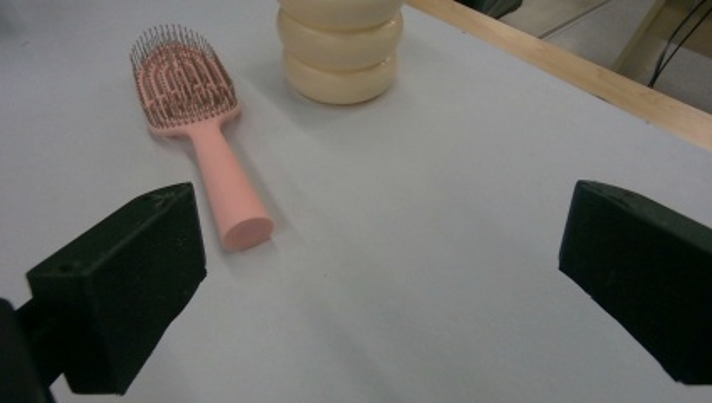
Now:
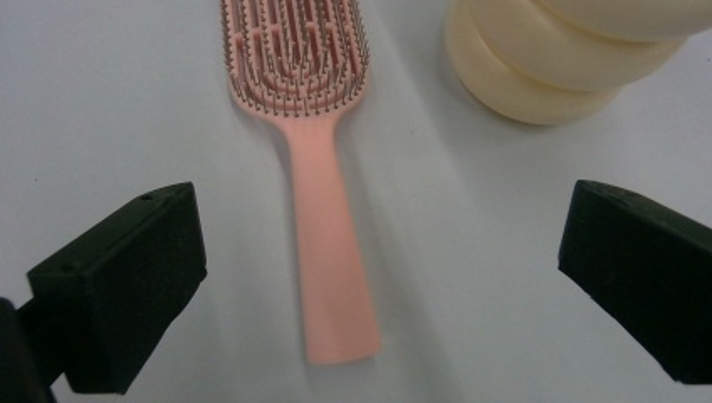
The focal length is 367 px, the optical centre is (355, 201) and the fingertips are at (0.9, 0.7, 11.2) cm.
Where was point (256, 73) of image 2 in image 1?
[165, 113]
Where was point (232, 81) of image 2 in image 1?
[150, 123]
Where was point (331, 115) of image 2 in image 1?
[216, 118]
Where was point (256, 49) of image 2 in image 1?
[164, 104]
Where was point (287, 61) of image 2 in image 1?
[185, 103]
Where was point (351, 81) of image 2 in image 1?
[228, 103]
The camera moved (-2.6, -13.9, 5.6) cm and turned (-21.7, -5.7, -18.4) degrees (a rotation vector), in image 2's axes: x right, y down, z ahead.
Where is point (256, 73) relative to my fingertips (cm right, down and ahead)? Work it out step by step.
In image 1: (165, 113)
Lens distortion: small
With the camera's turn undone = (165, 113) rotated by (21.7, 5.7, 18.4) degrees = (241, -112)
Disparity in y = -112 - 73 = -185 px
Pixels from centre = -112 - 201 = -313 px
Depth = (focal length * move down - pixels from centre * move ahead) / disparity = (367 * (-13.9) - (-313) * 5.6) / (-185) = (-5101.3 - (-1752.8)) / (-185) = -3348.5 / (-185) = 18.1 cm
Right of the camera = (x - centre x) * depth / focal length = (256 - 355) * 18.1 / 367 = -4.9 cm
Down from the camera = (y - centre y) * depth / focal length = (73 - 201) * 18.1 / 367 = -6.3 cm
Offset = (right, down, depth) - fingertips = (-4.9, -6.3, 18.1) - (0.9, 0.7, 11.2) = (-5.8, -7.0, 6.9) cm
Between the fingers? no
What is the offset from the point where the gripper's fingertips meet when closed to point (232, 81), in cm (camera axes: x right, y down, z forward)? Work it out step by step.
In image 1: (150, 123)
Lens distortion: small
With the camera's turn undone = (150, 123) rotated by (21.7, 5.7, 18.4) degrees = (223, -103)
Disparity in y = -103 - 81 = -184 px
Pixels from centre = -103 - 201 = -304 px
Depth = (focal length * move down - pixels from centre * move ahead) / disparity = (367 * (-13.9) - (-304) * 5.6) / (-184) = (-5101.3 - (-1702.4)) / (-184) = -3398.9 / (-184) = 18.5 cm
Right of the camera = (x - centre x) * depth / focal length = (232 - 355) * 18.5 / 367 = -6.2 cm
Down from the camera = (y - centre y) * depth / focal length = (81 - 201) * 18.5 / 367 = -6.0 cm
Offset = (right, down, depth) - fingertips = (-6.2, -6.0, 18.5) - (0.9, 0.7, 11.2) = (-7.1, -6.7, 7.3) cm
Between the fingers? no
